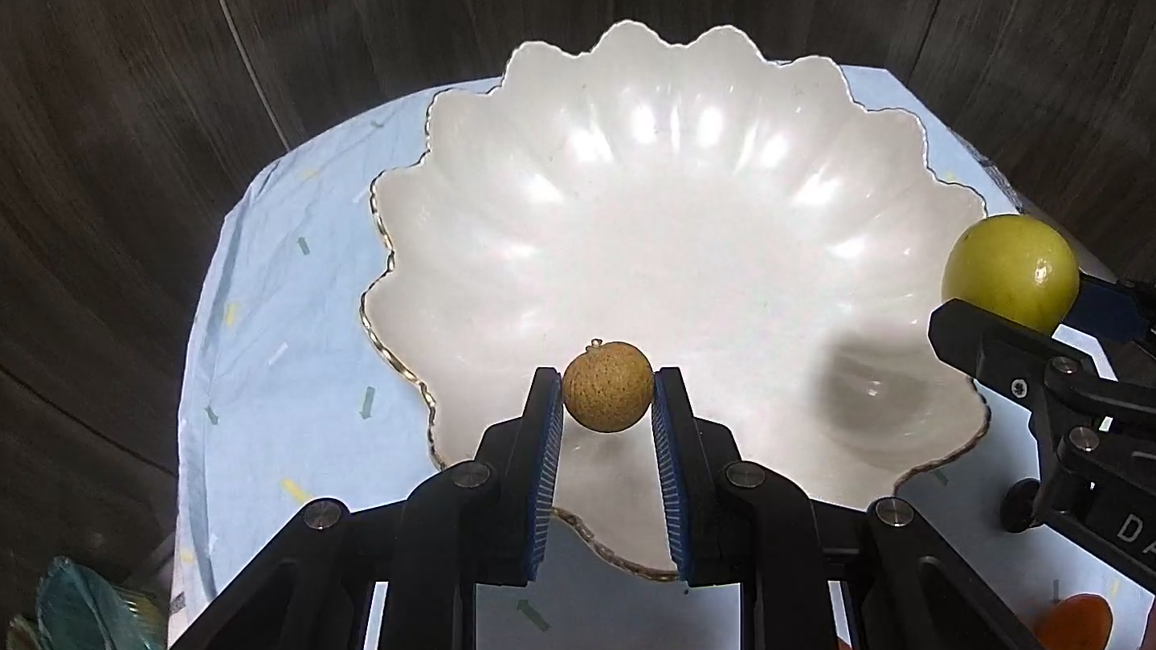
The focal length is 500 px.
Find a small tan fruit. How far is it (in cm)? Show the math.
Position in the image: (610, 379)
Opposite edges: (575, 420), (642, 353)
Span in pixels = √((642 − 575)² + (420 − 353)²) = 95 px
Real span ≈ 2.2 cm
Distance from the camera = focal length × real span ÷ span in pixels = 500 × 2.2 ÷ 95 = 11.6 cm
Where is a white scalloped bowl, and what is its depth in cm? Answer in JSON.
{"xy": [708, 206], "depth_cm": 27.3}
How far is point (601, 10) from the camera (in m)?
0.588
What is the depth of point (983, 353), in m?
0.098
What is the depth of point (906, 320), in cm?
20.7
